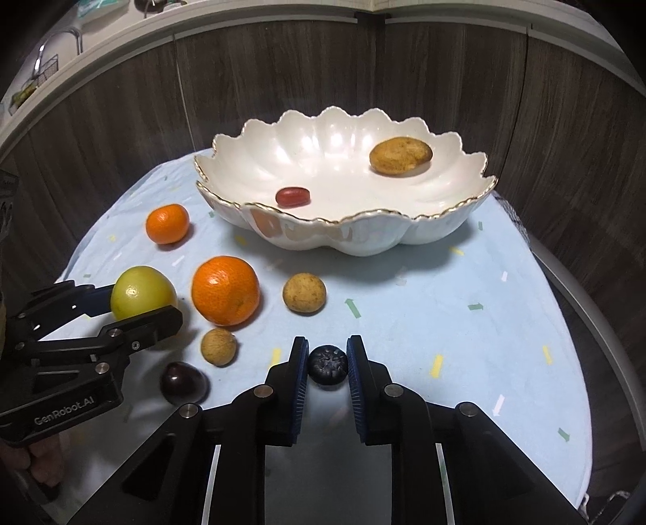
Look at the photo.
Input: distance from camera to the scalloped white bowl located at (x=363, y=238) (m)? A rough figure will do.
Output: 0.14
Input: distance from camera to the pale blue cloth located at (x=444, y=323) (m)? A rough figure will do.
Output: 0.15
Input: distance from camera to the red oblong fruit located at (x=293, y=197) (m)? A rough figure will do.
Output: 0.22
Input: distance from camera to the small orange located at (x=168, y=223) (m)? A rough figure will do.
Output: 0.19
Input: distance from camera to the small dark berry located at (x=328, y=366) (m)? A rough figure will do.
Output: 0.11
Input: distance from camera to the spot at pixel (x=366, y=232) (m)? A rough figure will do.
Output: 0.13
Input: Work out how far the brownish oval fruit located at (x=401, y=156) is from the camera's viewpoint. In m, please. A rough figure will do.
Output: 0.25
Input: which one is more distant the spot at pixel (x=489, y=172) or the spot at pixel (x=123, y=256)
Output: spot at pixel (x=489, y=172)
